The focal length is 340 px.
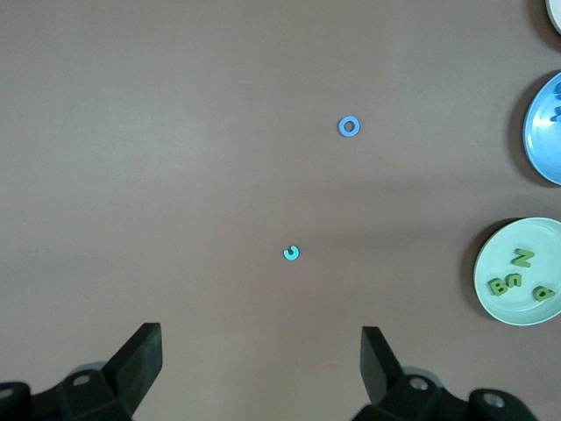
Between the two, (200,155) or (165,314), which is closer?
(200,155)

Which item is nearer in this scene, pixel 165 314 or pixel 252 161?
pixel 252 161

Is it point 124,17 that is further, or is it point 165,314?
point 165,314

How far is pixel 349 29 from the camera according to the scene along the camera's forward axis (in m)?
0.538

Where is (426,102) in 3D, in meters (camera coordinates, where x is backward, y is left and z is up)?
(-0.562, -0.238, 0.186)

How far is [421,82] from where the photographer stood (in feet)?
1.825

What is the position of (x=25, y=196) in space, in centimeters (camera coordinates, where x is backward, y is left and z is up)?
(-55.9, 42.8, 3.0)

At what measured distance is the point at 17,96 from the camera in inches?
21.02

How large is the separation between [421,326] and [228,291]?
14.23 inches

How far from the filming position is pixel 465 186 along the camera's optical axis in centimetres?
58.8

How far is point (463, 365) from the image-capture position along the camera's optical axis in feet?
2.114

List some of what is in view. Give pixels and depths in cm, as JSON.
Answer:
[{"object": "green plate", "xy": [492, 264], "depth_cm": 60.1}]

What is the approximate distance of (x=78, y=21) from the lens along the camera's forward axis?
1.706 feet

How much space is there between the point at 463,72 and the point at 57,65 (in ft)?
2.141

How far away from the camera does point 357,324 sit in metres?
0.622

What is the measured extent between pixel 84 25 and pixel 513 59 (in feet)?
2.261

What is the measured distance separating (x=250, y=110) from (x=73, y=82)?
0.928 feet

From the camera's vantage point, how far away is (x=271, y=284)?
0.602 m
